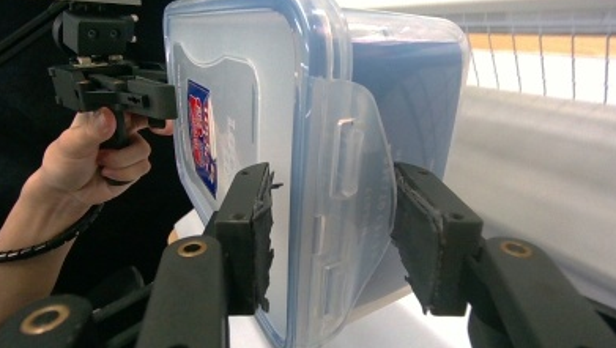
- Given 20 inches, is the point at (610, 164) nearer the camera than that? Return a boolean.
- True
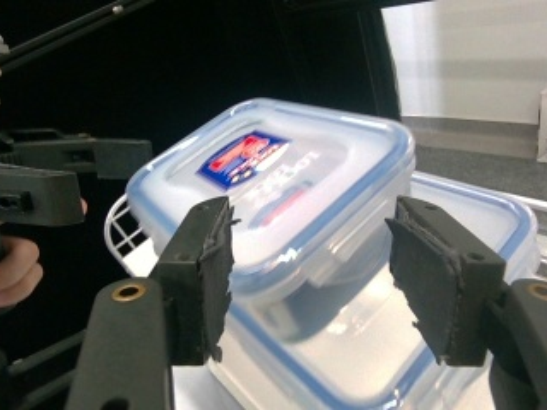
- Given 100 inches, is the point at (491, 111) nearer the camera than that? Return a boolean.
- True
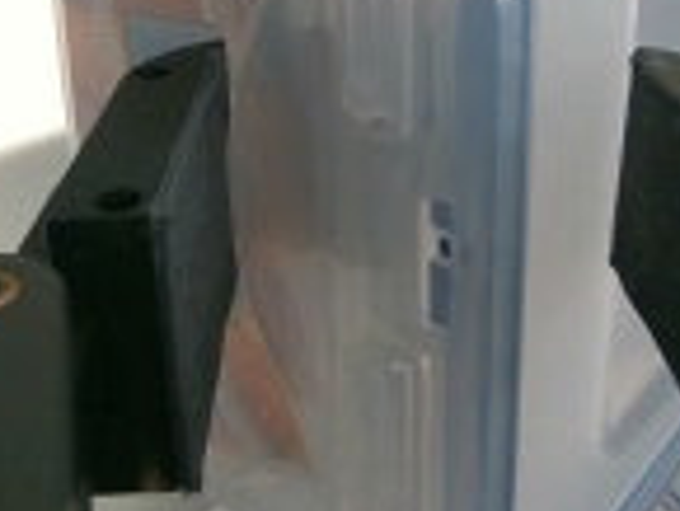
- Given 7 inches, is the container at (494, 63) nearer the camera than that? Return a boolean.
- True
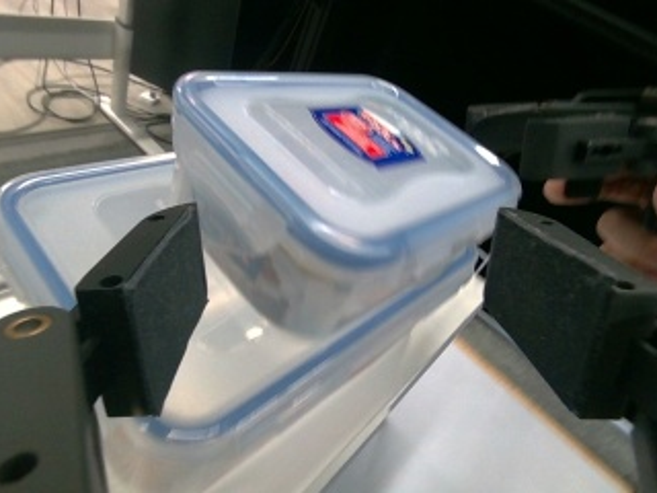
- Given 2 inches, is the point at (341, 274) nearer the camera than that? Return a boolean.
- False
